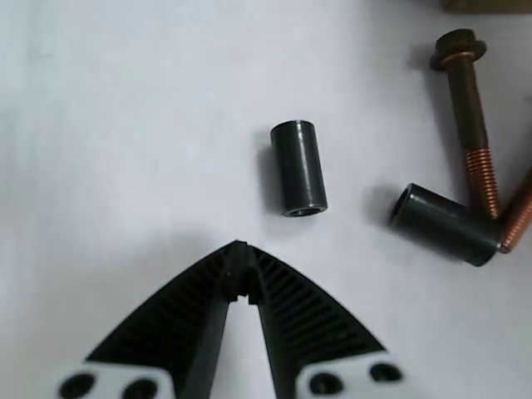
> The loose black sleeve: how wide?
1.7 centimeters
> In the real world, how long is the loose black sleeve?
4.0 centimeters
